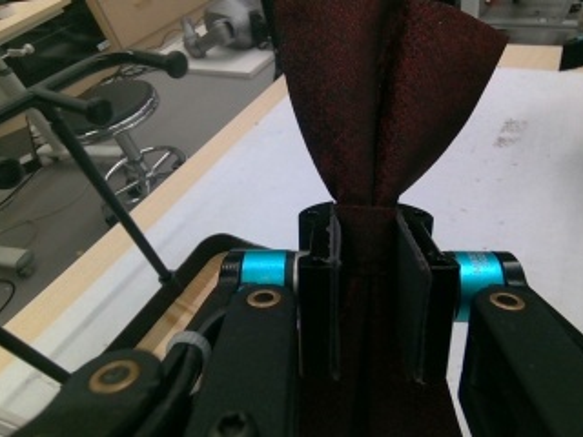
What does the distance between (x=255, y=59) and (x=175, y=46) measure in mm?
772

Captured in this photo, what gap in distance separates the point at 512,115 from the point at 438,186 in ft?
0.46

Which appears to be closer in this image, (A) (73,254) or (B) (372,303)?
(B) (372,303)

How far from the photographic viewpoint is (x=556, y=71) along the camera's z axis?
44.9cm

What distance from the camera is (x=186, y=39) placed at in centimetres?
242.9

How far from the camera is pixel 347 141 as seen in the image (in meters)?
0.09

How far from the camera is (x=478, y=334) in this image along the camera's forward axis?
0.06 m

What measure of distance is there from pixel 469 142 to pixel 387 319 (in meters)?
0.36

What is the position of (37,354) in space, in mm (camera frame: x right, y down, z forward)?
(-148, 80, 243)

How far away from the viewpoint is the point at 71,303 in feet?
1.25

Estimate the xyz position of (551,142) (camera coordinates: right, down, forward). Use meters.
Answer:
(0.254, -0.074, 0.365)

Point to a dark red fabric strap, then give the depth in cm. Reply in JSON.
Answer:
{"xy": [383, 101], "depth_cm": 8.8}

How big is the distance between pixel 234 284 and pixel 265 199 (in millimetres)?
322

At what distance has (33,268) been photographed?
1439 mm

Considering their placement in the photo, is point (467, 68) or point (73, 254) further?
point (73, 254)

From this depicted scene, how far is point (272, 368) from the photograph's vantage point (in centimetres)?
5.2

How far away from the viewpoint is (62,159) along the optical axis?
6.283 feet
